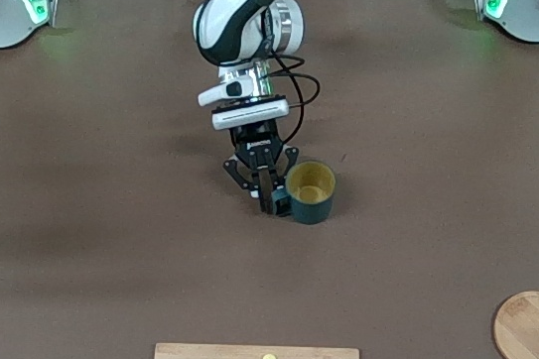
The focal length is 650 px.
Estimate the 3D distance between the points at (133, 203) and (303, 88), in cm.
38.6
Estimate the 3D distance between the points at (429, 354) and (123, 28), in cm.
85.8
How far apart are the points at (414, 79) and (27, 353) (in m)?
0.86
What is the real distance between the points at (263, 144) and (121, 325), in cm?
38.8
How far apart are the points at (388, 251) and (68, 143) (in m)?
0.62
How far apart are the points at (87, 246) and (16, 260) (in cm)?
12.5
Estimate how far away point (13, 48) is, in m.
1.29
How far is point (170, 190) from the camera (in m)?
1.18
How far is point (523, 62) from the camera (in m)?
1.26
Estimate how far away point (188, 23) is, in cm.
129.1
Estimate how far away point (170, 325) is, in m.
1.09
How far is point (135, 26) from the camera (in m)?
1.31
